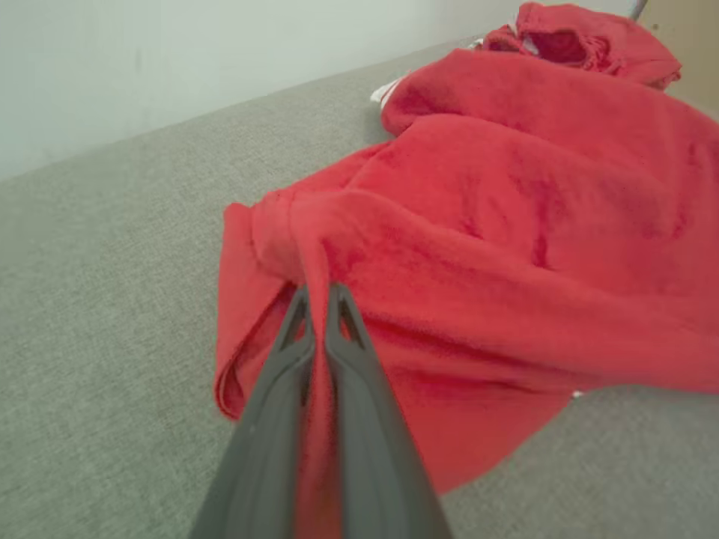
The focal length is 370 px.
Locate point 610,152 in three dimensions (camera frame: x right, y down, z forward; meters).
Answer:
(0.141, -0.066, 0.219)

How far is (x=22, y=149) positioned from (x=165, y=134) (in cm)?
25.9

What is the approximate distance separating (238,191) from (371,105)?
14.6 cm

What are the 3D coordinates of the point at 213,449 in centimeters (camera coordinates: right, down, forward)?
(-5.1, 6.3, 11.9)

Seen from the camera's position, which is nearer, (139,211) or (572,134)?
(139,211)

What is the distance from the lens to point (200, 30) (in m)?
0.40

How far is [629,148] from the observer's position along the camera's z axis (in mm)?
220

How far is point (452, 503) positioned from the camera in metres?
0.12

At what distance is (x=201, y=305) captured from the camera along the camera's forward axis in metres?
0.15

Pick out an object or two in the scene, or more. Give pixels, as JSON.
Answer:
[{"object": "garment", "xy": [510, 225]}]

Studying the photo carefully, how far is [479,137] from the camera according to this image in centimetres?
19.4

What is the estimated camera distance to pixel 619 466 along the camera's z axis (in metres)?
0.15

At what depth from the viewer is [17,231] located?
0.16 m

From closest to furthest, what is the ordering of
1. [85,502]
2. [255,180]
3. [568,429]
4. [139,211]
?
[85,502] < [568,429] < [139,211] < [255,180]

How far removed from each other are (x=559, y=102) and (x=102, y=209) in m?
0.26

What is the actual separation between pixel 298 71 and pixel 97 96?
26.5 centimetres

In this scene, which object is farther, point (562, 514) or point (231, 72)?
point (231, 72)

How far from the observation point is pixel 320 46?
0.52m
